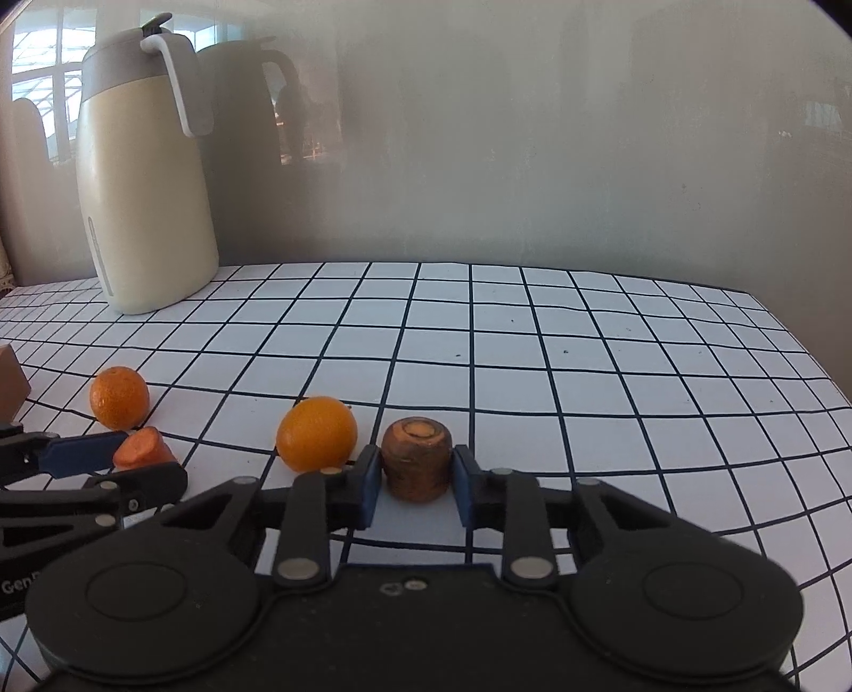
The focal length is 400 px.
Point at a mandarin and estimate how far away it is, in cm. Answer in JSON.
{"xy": [316, 434], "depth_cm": 15.4}
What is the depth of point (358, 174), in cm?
35.2
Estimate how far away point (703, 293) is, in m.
0.326
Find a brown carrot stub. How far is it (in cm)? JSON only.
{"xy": [417, 459], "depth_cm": 13.1}
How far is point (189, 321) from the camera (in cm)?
29.1
